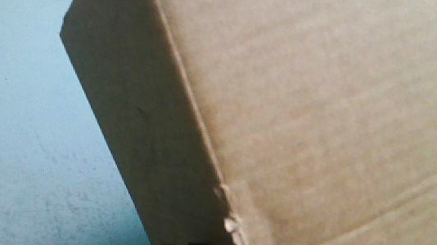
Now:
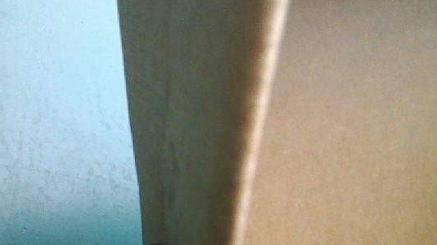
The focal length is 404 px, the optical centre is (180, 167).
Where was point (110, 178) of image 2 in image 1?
[68, 203]
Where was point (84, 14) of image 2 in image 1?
[6, 71]
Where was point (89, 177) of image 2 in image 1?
[48, 208]
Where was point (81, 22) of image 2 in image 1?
[5, 79]
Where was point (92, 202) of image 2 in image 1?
[57, 228]
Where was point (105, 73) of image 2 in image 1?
[39, 115]
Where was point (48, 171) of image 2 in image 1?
[8, 212]
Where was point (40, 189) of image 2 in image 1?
[4, 230]
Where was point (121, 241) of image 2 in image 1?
out of view
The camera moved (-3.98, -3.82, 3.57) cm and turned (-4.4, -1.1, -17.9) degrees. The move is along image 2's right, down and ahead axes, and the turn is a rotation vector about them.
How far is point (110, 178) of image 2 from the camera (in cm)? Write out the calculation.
Same point in image 1: (68, 203)
Lens distortion: small
Without the rotation = (68, 203) rotated by (4.4, 1.1, 17.9) degrees = (75, 138)
Shift in y = 138 − 178 = -40 px
Pixels from centre = 138 − 167 = -29 px
Depth = (focal length × move down − pixels from centre × move ahead) ÷ shift = (404 × (-3.82) − (-29) × 3.57) ÷ (-40) = (-1543.28 − (-103.53)) ÷ (-40) = -1439.75 ÷ (-40) = 36.0 cm
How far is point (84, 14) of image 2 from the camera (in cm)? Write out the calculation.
Same point in image 1: (6, 71)
Lens distortion: small
Without the rotation = (6, 71) rotated by (4.4, 1.1, 17.9) degrees = (54, -10)
Shift in x = 54 − 84 = -30 px
Pixels from centre = 54 − 180 = -126 px
Depth = (focal length × move right − pixels from centre × move ahead) ÷ shift = (404 × (-3.98) − (-126) × 3.57) ÷ (-30) = (-1607.92 − (-449.82)) ÷ (-30) = -1158.1 ÷ (-30) = 38.6 cm
